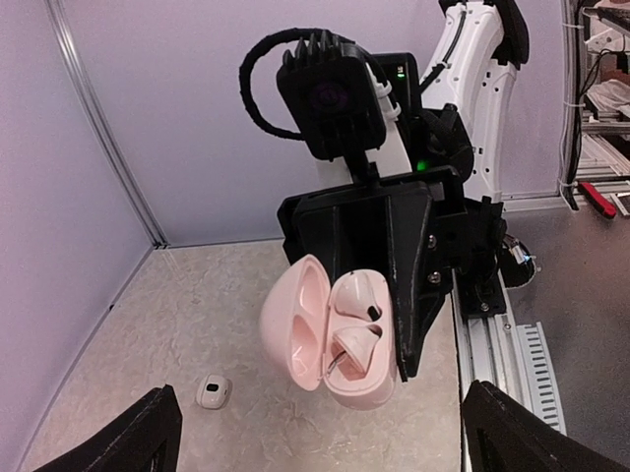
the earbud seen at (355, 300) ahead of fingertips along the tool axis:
0.027m.
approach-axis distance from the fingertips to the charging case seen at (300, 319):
0.021m.
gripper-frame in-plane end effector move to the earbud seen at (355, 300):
Right 0.012m / up 0.020m.
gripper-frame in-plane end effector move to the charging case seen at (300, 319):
Left 0.006m / up 0.018m.
